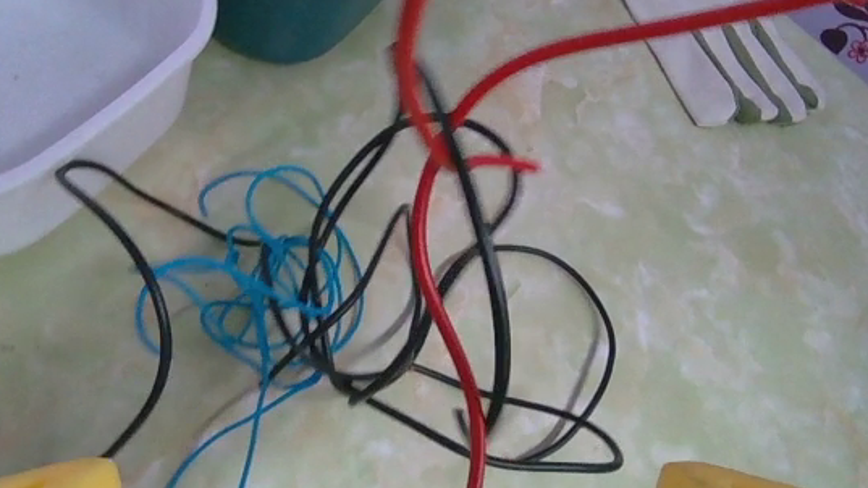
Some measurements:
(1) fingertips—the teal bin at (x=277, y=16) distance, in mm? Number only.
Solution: 247
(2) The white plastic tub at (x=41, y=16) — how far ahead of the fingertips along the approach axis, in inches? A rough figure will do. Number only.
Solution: 10
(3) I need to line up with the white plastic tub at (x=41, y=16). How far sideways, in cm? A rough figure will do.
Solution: 17 left
